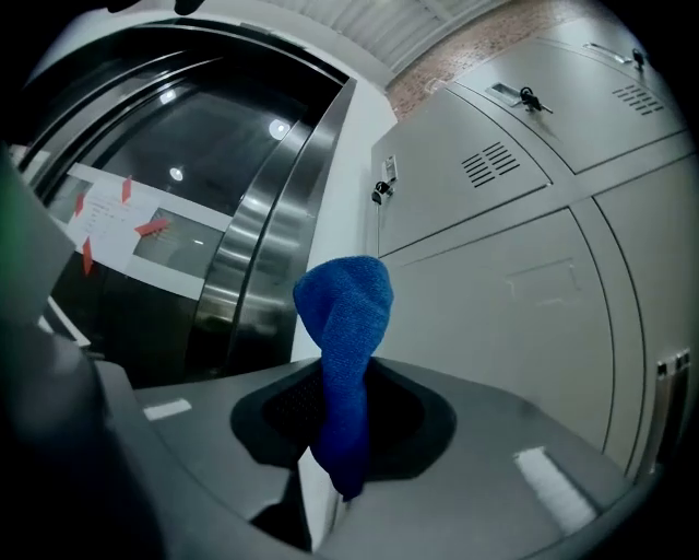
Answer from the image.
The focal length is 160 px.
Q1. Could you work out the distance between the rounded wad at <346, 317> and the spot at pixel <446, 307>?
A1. Approx. 130 millimeters

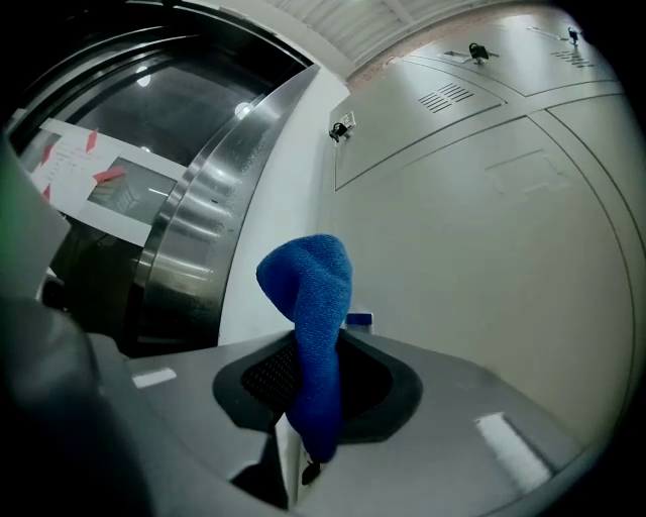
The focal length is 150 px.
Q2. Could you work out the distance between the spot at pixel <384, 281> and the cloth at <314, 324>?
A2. Approx. 74 millimeters

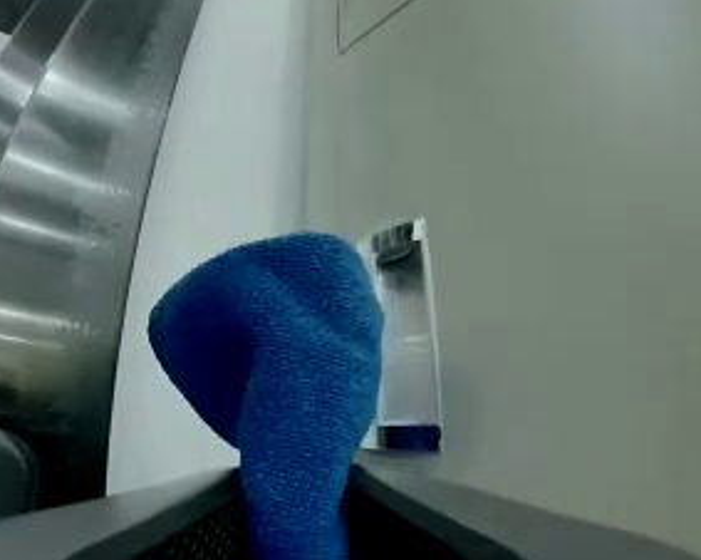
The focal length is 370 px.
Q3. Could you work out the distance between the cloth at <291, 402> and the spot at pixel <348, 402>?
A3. Approx. 14 millimeters

